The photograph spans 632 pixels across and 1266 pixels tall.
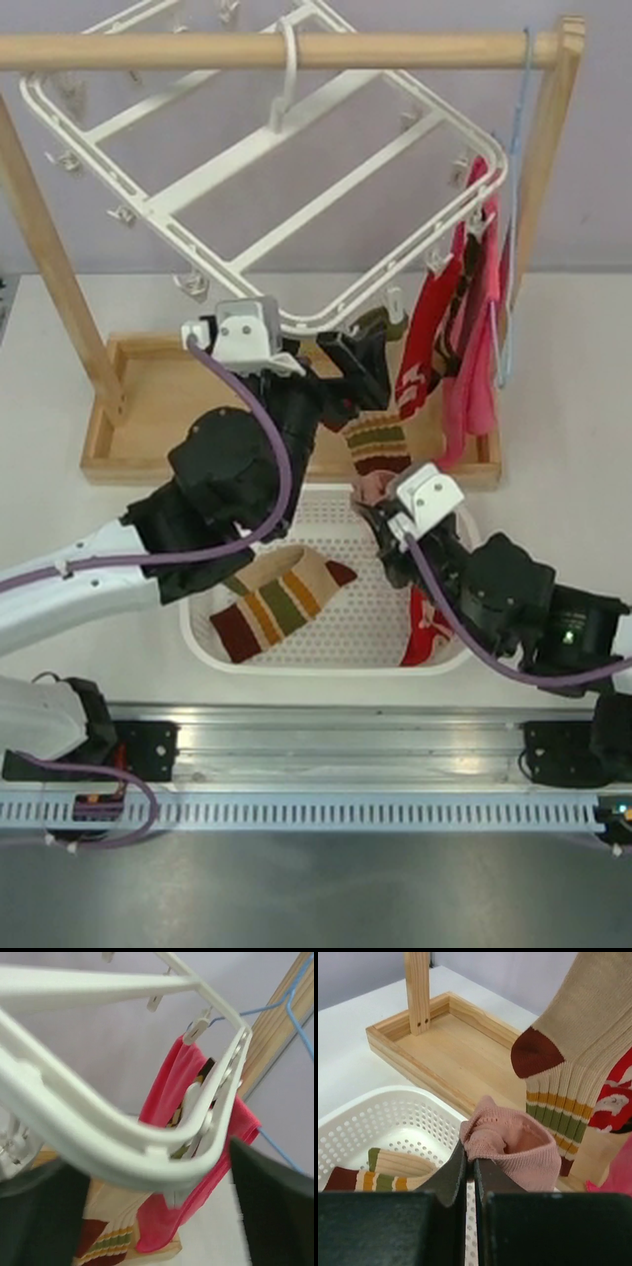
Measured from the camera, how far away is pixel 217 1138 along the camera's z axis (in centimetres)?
10.6

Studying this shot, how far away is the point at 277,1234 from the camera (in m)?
0.080

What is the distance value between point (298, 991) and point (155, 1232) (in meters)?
0.398

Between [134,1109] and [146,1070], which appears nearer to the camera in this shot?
[146,1070]

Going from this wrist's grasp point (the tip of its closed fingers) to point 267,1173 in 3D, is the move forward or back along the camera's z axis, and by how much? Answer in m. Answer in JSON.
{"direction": "back", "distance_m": 0.060}

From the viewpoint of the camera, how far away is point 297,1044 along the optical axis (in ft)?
2.437

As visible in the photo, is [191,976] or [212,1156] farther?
[191,976]

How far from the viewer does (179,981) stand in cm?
26.1

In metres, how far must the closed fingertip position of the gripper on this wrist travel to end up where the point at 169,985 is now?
0.156

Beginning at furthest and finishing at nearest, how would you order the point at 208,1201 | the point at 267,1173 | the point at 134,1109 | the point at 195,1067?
1. the point at 134,1109
2. the point at 208,1201
3. the point at 195,1067
4. the point at 267,1173

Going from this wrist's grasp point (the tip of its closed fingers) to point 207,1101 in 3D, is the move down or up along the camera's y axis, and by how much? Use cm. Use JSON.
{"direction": "up", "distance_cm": 2.3}

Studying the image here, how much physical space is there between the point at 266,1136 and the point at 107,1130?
0.800 m

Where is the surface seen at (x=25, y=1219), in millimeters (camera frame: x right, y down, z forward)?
(-37, 31, 73)

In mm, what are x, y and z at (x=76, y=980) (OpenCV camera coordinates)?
(-38, -60, 121)

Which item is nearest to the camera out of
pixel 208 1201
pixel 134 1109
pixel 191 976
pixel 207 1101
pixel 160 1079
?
pixel 207 1101

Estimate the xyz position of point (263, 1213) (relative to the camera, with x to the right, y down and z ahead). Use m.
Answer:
(0.039, 0.038, 0.092)

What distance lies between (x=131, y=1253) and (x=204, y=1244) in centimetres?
20.1

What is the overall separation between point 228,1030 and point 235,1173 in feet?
2.123

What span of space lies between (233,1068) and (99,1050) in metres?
0.501

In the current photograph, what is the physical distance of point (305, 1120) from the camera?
701mm

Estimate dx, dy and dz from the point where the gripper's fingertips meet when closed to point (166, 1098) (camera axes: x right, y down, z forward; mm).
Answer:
(13, -35, 261)

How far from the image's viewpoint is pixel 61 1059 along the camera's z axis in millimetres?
617

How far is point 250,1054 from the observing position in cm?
33.4

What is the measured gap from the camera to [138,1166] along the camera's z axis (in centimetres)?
7.1

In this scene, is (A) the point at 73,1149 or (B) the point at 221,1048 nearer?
(A) the point at 73,1149

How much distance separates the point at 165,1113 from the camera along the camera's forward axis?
0.401 m

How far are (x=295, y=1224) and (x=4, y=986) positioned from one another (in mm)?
117
